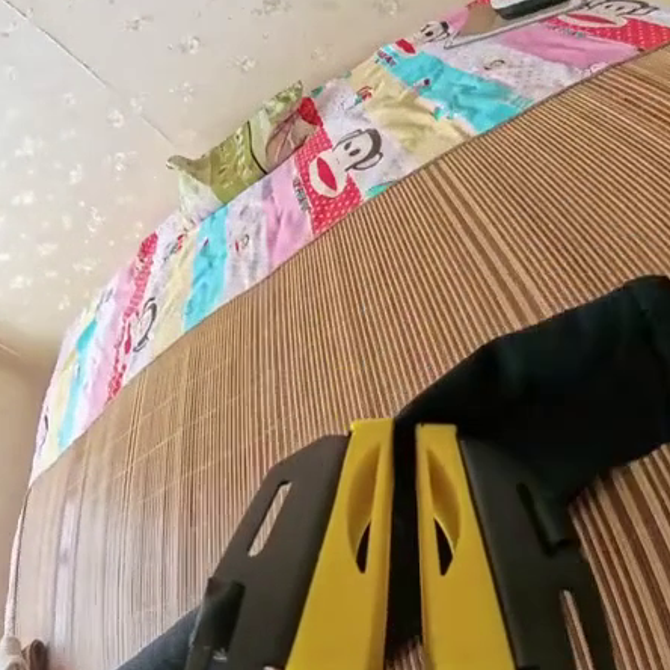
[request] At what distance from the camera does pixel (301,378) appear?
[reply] The camera is 498 millimeters from pixel (301,378).
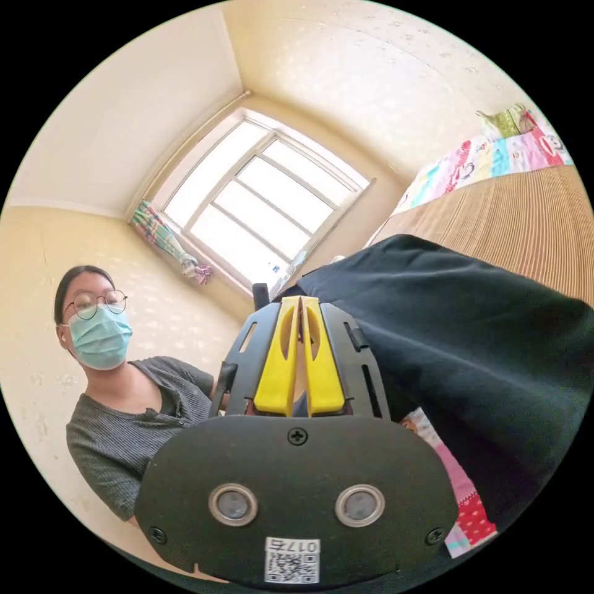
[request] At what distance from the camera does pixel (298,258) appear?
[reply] The camera is 1658 millimeters from pixel (298,258).
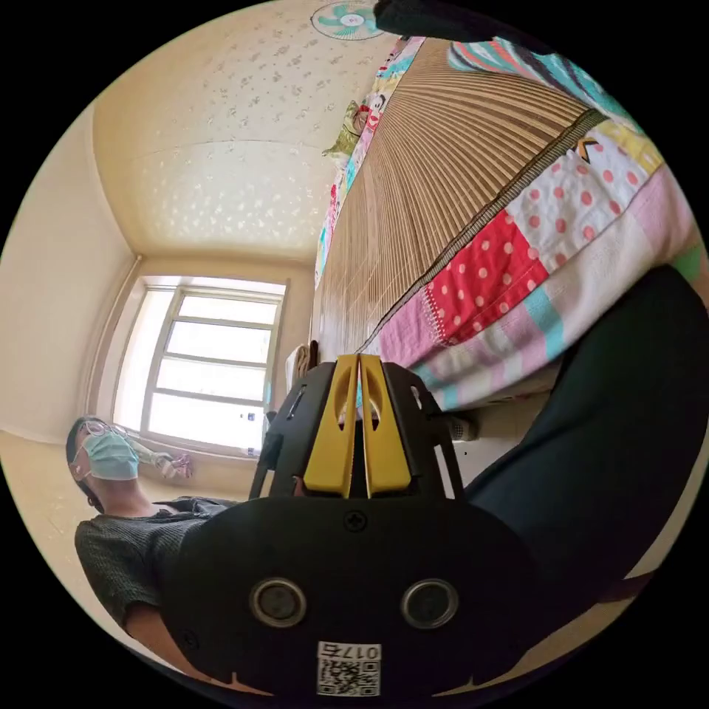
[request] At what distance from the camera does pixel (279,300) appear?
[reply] The camera is 2039 millimeters from pixel (279,300).
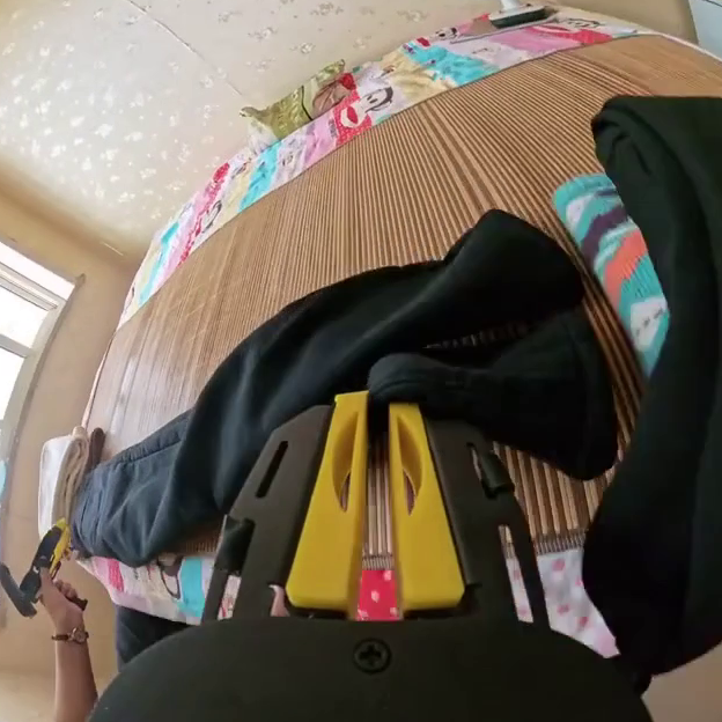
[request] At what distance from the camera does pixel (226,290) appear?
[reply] The camera is 589 millimeters from pixel (226,290).
